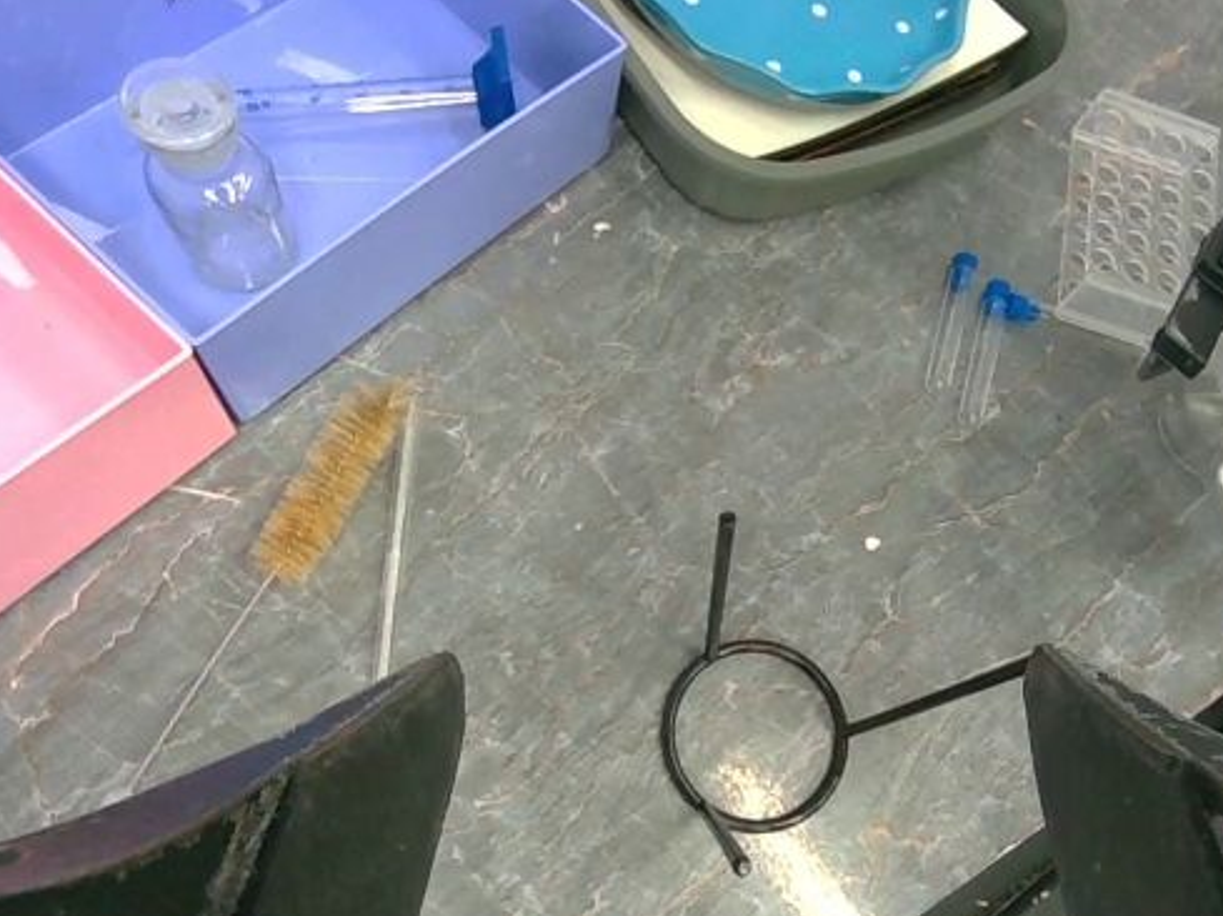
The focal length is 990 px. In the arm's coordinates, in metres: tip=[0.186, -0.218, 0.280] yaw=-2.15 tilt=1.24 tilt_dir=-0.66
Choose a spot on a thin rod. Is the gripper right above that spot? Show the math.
Thin rod: at (971, 684)
Where the gripper would land: (592, 830)
Error right in the image ≈ 0.168 m
Error up in the image ≈ 0.068 m
Image right, in the arm's axes = (cos(yaw), sin(yaw)) = (cos(-2.15), sin(-2.15)) = (-0.547, -0.837)
Image up, in the arm's axes = (-sin(yaw), cos(yaw)) = (0.837, -0.547)
Move = error right × image right + error up × image up = 0.168 × (-0.547, -0.837) + 0.068 × (0.837, -0.547) = (-0.035, -0.178) m
Goal = tip + move = (0.186, -0.218) + (-0.035, -0.178) = (0.151, -0.396) m
Length of the move = √((-0.035)² + (-0.178)²) = 0.181 m
Lined up (within 0.02 m)? 0.181 ≥ 0.02, so no
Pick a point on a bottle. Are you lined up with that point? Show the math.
Bottle: at (208, 178)
Where the gripper would land: (592, 830)
Error right in the image ≈ -0.164 m
Error up in the image ≈ 0.226 m
Image right, in the arm's axes = (cos(yaw), sin(yaw)) = (cos(-2.15), sin(-2.15)) = (-0.547, -0.837)
Image up, in the arm's axes = (-sin(yaw), cos(yaw)) = (0.837, -0.547)
Move = error right × image right + error up × image up = -0.164 × (-0.547, -0.837) + 0.226 × (0.837, -0.547) = (0.279, 0.014) m
Goal = tip + move = (0.186, -0.218) + (0.279, 0.014) = (0.465, -0.204) m
Length of the move = √(0.279² + 0.014²) = 0.279 m
Lined up (within 0.02 m)? 0.279 ≥ 0.02, so no
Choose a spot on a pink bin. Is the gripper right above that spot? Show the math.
Pink bin: at (58, 334)
Where the gripper would land: (592, 830)
Error right in the image ≈ -0.231 m
Error up in the image ≈ 0.191 m
Image right, in the arm's axes = (cos(yaw), sin(yaw)) = (cos(-2.15), sin(-2.15)) = (-0.547, -0.837)
Image up, in the arm's axes = (-sin(yaw), cos(yaw)) = (0.837, -0.547)
Move = error right × image right + error up × image up = -0.231 × (-0.547, -0.837) + 0.191 × (0.837, -0.547) = (0.286, 0.089) m
Goal = tip + move = (0.186, -0.218) + (0.286, 0.089) = (0.472, -0.129) m
Length of the move = √(0.286² + 0.089²) = 0.300 m
Lined up (within 0.02 m)? 0.300 ≥ 0.02, so no
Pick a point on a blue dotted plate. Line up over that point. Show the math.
Blue dotted plate: at (809, 26)
Where the gripper would land: (592, 830)
Error right in the image ≈ 0.079 m
Error up in the image ≈ 0.382 m
Image right, in the arm's axes = (cos(yaw), sin(yaw)) = (cos(-2.15), sin(-2.15)) = (-0.547, -0.837)
Image up, in the arm's axes = (-sin(yaw), cos(yaw)) = (0.837, -0.547)
Move = error right × image right + error up × image up = 0.079 × (-0.547, -0.837) + 0.382 × (0.837, -0.547) = (0.277, -0.275) m
Goal = tip + move = (0.186, -0.218) + (0.277, -0.275) = (0.463, -0.493) m
Length of the move = √(0.277² + (-0.275)²) = 0.390 m
Already lined up (within 0.02 m)? 0.390 ≥ 0.02, so no
